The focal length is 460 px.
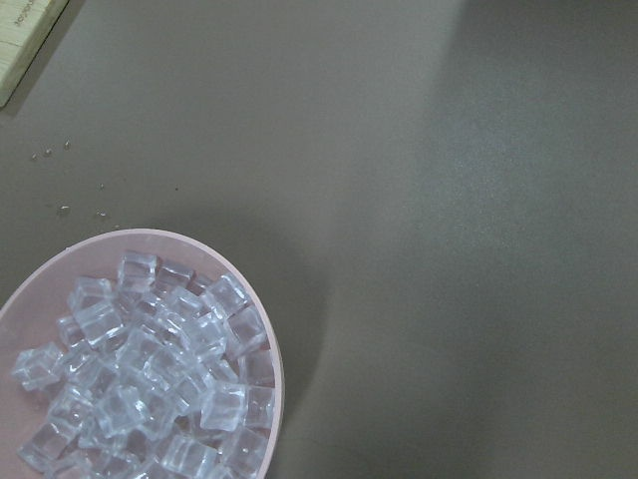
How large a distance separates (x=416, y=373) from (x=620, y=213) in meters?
0.19

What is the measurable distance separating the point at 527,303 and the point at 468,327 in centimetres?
4.6

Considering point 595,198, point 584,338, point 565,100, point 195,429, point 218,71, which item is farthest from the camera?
point 218,71

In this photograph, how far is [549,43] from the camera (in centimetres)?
38.7

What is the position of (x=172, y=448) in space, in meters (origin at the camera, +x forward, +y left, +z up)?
(0.291, 0.093, -0.133)

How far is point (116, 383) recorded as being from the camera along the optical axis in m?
0.30

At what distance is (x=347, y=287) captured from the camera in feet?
1.17

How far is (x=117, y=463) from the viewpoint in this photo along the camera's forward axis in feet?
0.97

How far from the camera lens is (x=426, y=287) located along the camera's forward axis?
1.134ft

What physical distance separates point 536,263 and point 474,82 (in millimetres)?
161

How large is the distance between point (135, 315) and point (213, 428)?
95 millimetres

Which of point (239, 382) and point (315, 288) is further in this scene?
point (315, 288)

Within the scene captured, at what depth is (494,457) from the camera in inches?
12.02

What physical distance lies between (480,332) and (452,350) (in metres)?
0.02

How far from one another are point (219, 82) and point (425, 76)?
7.46 inches

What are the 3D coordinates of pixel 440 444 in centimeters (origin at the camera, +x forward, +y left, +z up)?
(31.3, -8.2, -14.0)

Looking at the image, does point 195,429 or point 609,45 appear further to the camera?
point 609,45

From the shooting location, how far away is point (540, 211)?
34.7 centimetres

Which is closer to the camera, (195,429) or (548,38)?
(195,429)

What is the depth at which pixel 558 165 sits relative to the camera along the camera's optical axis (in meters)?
0.35

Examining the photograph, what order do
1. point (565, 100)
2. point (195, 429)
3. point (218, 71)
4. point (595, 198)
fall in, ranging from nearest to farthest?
point (195, 429)
point (595, 198)
point (565, 100)
point (218, 71)

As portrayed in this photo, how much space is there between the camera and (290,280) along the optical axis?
366 millimetres

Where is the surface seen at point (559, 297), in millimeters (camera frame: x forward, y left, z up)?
(327, -170, -42)
